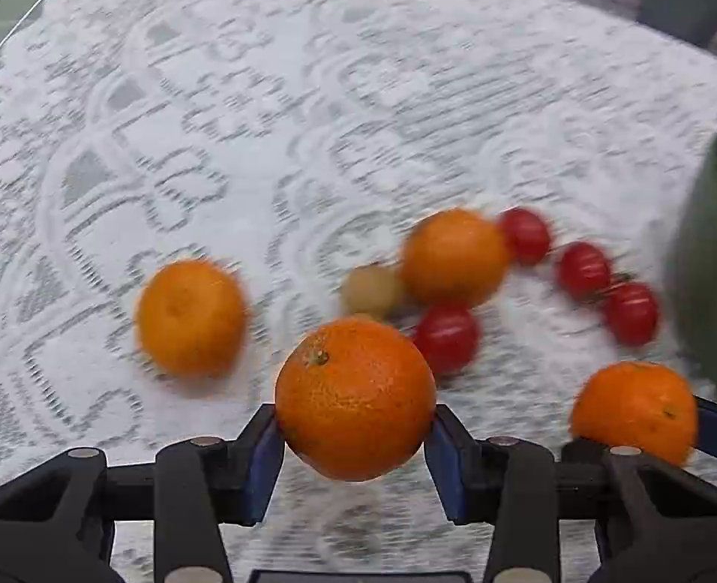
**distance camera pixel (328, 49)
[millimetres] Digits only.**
359

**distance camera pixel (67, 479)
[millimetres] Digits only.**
86

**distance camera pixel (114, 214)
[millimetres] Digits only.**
257

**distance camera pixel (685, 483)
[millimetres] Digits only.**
80

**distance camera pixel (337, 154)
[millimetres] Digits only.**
303

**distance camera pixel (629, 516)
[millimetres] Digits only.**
74

